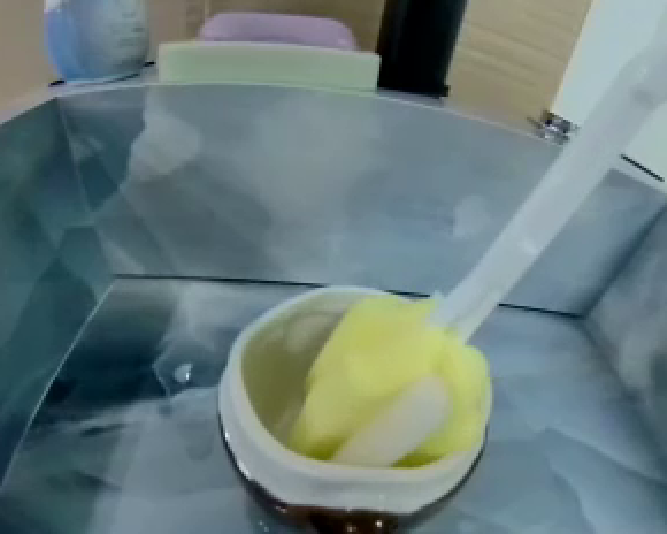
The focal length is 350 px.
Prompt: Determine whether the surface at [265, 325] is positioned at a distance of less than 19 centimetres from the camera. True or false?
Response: True.

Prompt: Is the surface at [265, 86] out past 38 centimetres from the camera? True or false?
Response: False.

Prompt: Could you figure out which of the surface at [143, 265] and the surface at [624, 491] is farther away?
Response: surface at [143, 265]

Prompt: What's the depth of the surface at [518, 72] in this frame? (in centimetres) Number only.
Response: 28.7

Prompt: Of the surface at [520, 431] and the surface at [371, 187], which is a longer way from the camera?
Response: surface at [371, 187]

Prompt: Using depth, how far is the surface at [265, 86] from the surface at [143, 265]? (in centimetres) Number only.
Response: 14.9

